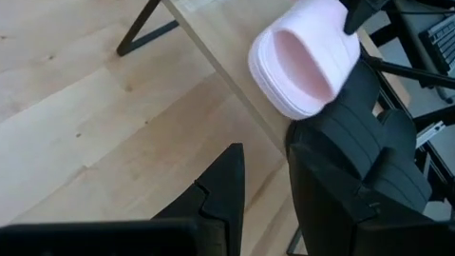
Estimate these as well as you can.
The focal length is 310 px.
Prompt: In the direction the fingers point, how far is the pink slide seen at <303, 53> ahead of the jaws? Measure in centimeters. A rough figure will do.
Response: 21

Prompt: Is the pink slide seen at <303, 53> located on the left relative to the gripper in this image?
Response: no

